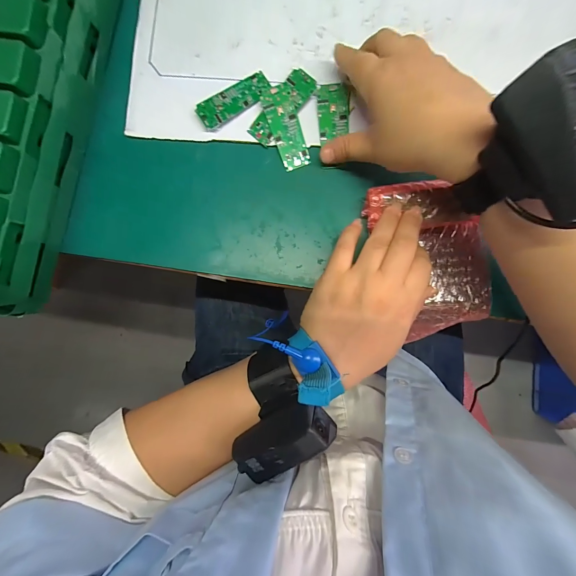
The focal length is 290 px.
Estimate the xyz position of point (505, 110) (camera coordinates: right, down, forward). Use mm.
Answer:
(104, -85, 137)

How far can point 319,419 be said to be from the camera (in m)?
0.17

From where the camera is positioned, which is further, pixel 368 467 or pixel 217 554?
pixel 368 467

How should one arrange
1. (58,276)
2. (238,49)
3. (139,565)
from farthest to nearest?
(58,276) → (238,49) → (139,565)

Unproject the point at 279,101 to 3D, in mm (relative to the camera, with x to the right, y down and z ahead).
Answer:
(-8, -170, 262)

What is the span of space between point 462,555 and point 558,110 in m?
0.20

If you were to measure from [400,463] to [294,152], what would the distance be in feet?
0.86

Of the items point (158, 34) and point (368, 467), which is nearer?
point (368, 467)

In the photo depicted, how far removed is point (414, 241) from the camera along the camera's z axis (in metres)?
0.21

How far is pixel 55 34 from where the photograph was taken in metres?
0.23

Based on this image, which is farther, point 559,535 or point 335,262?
point 335,262

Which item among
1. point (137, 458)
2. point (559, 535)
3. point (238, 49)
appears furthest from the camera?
point (238, 49)

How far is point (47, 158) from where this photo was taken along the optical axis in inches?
9.40

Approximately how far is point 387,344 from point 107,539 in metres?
0.23

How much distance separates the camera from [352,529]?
155mm

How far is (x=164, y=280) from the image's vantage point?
122.5cm

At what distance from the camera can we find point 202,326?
48.3cm

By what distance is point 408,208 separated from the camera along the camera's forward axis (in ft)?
0.78

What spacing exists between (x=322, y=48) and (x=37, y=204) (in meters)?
0.29

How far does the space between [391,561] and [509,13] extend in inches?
17.00

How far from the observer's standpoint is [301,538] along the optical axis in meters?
0.15

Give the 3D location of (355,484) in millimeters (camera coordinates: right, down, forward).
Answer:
(41, 119, 173)

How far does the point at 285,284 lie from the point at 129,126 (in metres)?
0.22
